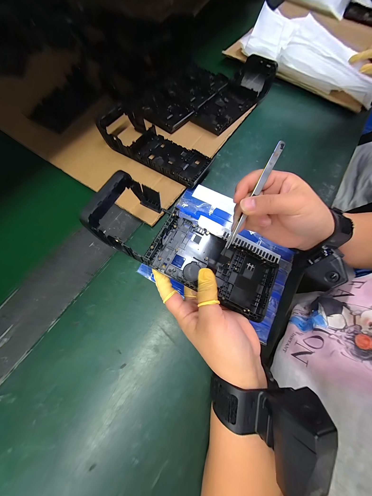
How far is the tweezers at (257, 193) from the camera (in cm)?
18.7
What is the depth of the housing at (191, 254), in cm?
20.1
